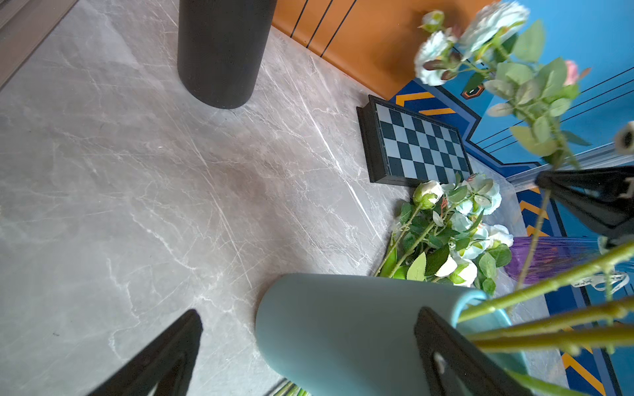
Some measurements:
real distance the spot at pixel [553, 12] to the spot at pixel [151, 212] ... 671 millimetres
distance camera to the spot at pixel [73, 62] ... 243 millimetres
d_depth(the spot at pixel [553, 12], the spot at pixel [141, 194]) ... 136 millimetres
